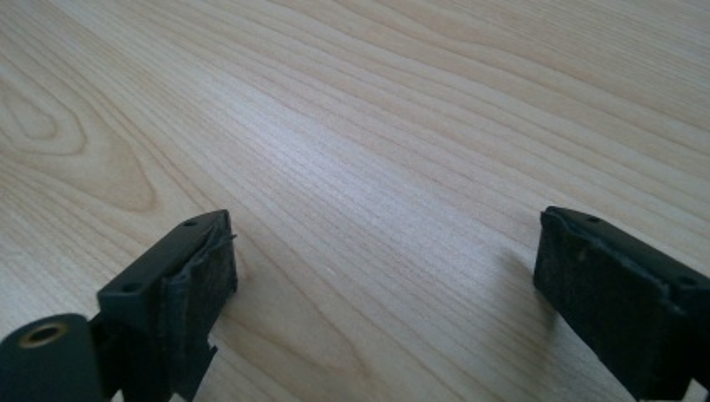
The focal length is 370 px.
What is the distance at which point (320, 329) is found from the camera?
96 millimetres

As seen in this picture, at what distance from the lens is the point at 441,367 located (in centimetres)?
9.2

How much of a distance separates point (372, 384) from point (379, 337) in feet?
0.037

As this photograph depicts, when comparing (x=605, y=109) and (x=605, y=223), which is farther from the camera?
(x=605, y=109)

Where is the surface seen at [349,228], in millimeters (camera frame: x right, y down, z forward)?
(-2, 8, 110)

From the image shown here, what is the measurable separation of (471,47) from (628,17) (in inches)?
2.89

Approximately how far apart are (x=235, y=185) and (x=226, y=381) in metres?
0.057

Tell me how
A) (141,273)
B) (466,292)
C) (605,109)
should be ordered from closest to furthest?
(141,273) → (466,292) → (605,109)

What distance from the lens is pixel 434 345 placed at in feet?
0.309

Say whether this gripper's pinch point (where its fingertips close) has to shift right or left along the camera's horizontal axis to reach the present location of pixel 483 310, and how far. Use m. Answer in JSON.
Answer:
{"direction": "right", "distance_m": 0.026}

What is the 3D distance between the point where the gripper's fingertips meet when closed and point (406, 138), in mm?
32

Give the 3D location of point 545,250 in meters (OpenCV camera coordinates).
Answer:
(0.045, 0.012, 0.085)

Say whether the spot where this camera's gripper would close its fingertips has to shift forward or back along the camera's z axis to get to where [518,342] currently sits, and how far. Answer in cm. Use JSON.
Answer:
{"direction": "back", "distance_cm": 1.8}

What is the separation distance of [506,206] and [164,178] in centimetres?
10.9

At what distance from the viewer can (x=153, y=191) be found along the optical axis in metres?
0.115

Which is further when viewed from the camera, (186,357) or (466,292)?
(466,292)

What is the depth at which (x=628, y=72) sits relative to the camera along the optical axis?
0.141 m

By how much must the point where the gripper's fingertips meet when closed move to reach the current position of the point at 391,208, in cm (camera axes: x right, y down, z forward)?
(0.2, -0.4, 0.0)

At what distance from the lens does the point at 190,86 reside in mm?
137

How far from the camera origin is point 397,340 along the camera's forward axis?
9.5 cm

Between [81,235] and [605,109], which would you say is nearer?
[81,235]

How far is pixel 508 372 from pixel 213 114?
12.2 centimetres

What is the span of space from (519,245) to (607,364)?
1.70 inches

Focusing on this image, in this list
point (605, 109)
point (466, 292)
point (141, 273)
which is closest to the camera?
point (141, 273)

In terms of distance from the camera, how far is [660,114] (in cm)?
13.1

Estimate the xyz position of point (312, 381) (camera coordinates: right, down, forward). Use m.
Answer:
(-0.010, 0.045, 0.090)

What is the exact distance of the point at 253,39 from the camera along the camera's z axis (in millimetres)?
150
